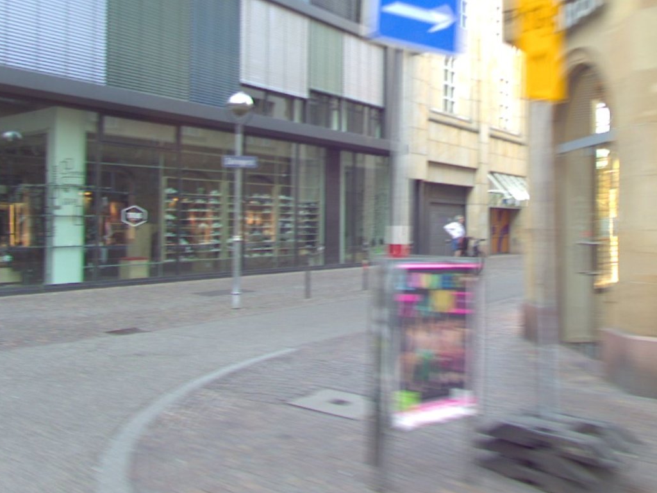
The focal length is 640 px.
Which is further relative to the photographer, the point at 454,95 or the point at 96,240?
the point at 454,95

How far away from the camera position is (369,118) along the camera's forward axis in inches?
910

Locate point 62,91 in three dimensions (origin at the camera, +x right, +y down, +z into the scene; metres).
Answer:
(-5.12, -2.93, 12.86)

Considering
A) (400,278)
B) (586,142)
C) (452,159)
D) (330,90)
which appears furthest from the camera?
(452,159)

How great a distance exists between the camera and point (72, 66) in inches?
538

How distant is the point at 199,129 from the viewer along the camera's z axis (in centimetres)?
1624

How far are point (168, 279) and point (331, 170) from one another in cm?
662

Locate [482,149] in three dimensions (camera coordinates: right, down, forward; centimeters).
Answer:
(689, -417, 2775)

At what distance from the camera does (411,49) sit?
11.3 feet

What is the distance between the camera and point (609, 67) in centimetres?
650

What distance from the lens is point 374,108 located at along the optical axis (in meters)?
21.4

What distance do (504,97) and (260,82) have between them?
1658cm

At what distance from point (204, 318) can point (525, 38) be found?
27.7ft

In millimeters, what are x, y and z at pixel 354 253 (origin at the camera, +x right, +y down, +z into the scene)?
(992, 243, 23875)

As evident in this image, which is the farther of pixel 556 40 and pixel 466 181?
pixel 466 181

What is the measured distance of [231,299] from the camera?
13.0 meters

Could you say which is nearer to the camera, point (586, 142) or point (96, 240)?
point (586, 142)

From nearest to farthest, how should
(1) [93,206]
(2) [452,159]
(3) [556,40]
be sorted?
(3) [556,40] → (1) [93,206] → (2) [452,159]

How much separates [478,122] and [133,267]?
693 inches

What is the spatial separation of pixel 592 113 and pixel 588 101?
151 millimetres

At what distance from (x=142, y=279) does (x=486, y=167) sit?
17472mm

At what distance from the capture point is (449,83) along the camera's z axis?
26045mm

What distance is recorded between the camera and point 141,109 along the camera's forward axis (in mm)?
14292
